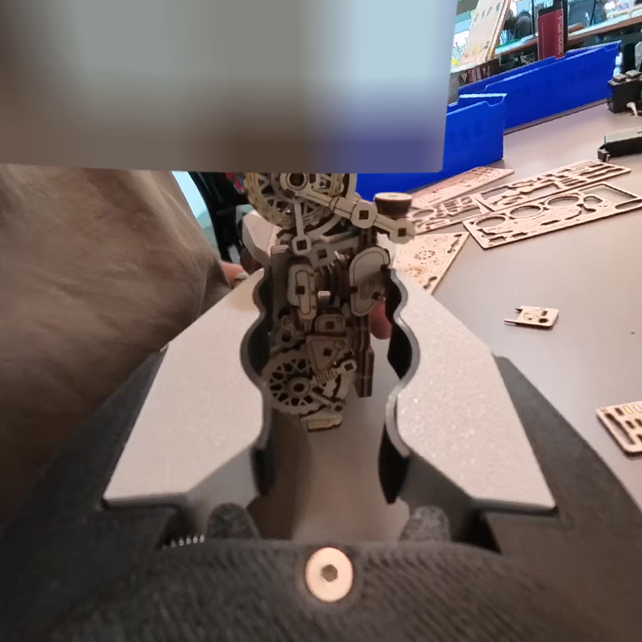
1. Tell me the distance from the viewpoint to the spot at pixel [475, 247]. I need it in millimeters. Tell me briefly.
It's 420 mm away.
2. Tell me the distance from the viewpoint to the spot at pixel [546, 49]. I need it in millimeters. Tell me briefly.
It's 990 mm away.
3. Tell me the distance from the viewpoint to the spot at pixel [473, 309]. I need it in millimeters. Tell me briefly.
It's 326 mm away.
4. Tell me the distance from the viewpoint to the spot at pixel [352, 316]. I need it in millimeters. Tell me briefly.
It's 157 mm away.
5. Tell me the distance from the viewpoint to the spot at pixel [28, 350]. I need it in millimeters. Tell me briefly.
It's 165 mm away.
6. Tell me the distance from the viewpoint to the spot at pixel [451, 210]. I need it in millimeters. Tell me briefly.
It's 529 mm away.
